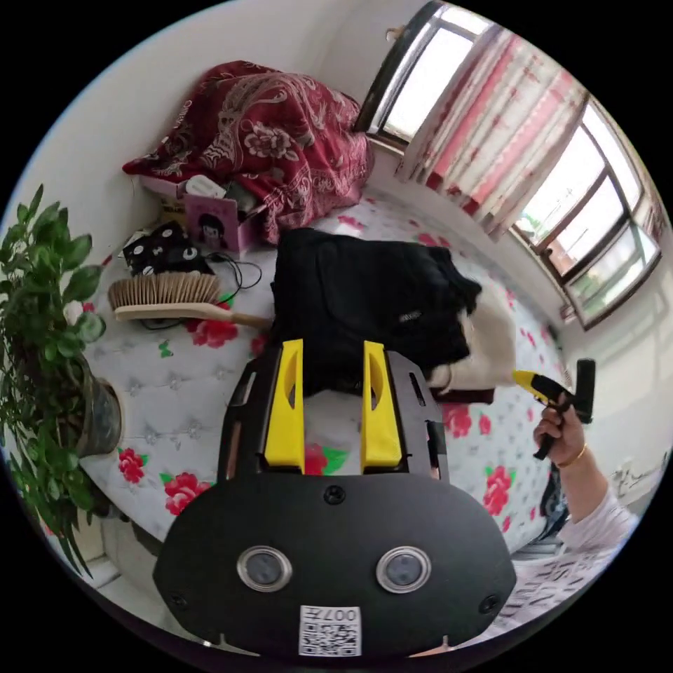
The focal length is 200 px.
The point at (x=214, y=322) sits 17.1 in from the camera.
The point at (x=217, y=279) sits 16.8 in from the camera.
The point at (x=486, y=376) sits 14.9 in from the camera.
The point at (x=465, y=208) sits 42.2 in from the camera.
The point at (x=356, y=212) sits 38.6 in from the camera.
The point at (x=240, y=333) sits 17.6 in from the camera.
